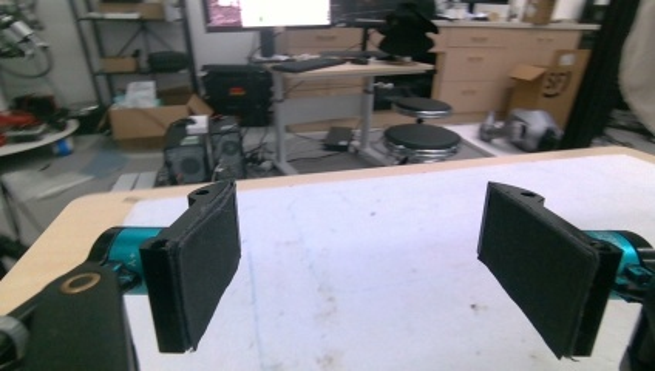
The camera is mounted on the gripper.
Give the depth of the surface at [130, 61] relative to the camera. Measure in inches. around 98.6 inches
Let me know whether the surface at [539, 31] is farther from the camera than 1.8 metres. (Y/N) Y
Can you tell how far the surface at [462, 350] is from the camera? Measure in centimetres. around 23.0 centimetres
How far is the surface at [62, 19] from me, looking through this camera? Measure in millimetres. around 2381 millimetres
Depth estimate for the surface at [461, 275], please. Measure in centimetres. around 29.7 centimetres
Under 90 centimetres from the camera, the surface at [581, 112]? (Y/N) N
